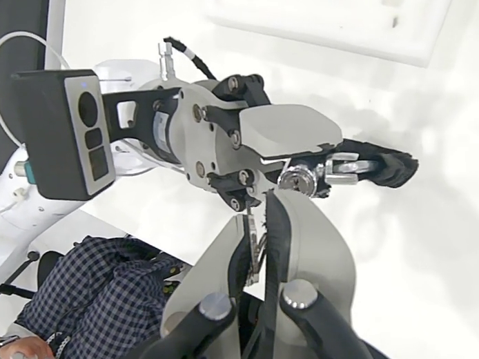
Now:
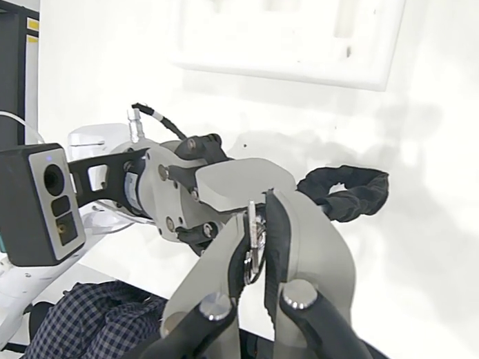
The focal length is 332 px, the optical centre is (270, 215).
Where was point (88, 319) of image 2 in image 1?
[97, 271]
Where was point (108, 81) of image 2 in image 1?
[137, 31]
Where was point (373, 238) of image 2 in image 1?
[388, 221]
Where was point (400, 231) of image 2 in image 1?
[423, 213]
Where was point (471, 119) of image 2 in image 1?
out of view
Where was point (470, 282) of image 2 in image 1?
out of view
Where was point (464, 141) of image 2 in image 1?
out of view
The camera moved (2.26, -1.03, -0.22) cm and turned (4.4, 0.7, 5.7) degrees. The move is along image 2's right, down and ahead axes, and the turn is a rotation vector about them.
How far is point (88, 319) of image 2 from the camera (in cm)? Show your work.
In image 1: (97, 271)
Lens distortion: small
Corrected for the turn = (97, 271) rotated by (-4.4, -0.7, -5.7) degrees = (96, 316)
Disparity in x = 96 - 88 = 8 px, too small to triangulate
Depth by eye ≈ 85.9 cm
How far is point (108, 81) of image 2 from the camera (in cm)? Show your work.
In image 1: (137, 31)
Lens distortion: too large to triangulate
Depth by eye ≈ 55.4 cm
